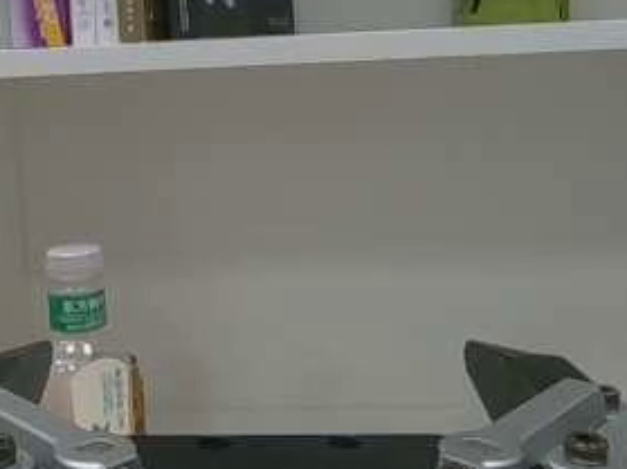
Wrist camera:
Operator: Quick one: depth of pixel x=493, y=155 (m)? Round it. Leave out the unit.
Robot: 0.82
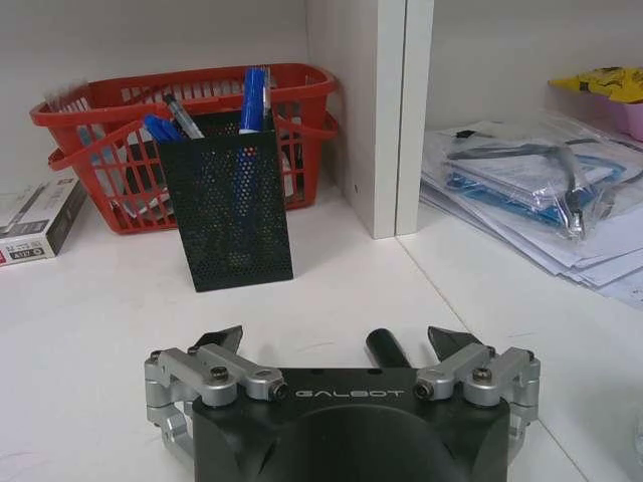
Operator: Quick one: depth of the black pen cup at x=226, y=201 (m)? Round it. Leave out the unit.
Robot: 0.25
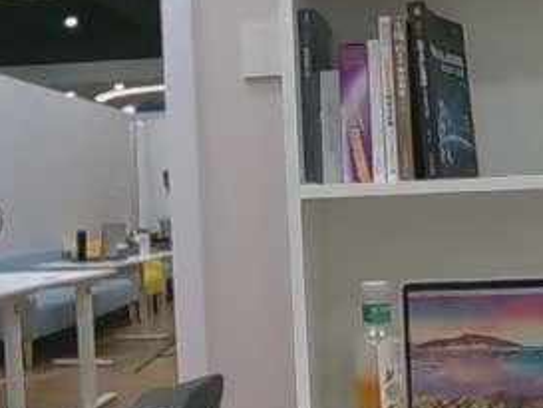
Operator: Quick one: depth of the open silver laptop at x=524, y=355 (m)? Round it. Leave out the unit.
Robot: 0.96
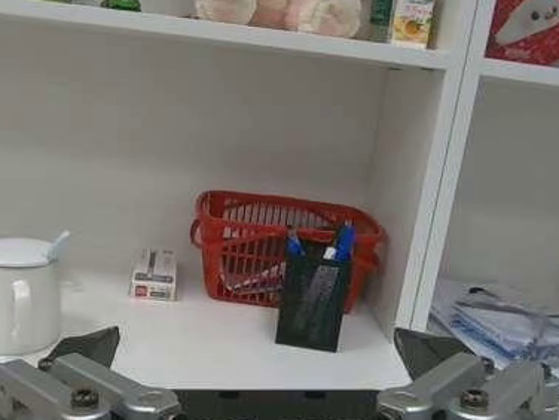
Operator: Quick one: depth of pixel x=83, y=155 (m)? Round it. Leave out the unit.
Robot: 0.87
